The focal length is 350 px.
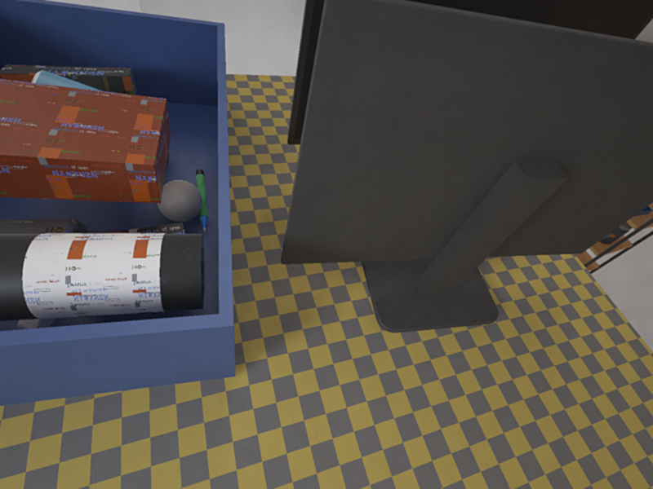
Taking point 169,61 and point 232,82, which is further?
point 232,82

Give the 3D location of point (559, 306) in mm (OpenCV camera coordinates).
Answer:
(424, 112, 636)

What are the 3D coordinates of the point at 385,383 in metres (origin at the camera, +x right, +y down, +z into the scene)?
(0.083, 0.196, 0.492)

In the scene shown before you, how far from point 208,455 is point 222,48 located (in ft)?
2.02

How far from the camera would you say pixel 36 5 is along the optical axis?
1.878 ft

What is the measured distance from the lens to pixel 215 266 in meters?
0.54

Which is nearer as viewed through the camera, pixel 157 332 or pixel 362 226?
pixel 157 332

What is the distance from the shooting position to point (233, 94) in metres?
0.81

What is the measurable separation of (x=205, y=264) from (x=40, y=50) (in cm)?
50.7

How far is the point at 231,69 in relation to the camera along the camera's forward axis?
227.3 cm

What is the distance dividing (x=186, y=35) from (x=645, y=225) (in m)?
1.52

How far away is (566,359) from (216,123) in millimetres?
785

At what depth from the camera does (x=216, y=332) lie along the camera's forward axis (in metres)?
0.33

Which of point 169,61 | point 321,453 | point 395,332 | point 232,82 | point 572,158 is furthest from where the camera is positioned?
point 232,82

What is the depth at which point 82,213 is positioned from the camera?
55.0 cm

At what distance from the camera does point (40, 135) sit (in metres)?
0.40

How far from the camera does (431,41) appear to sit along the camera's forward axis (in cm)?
25.6

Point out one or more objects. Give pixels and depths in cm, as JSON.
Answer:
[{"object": "monitor", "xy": [463, 151], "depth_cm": 35.3}, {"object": "ball", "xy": [180, 200], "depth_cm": 53.1}, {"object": "marker", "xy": [202, 190], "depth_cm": 60.8}]
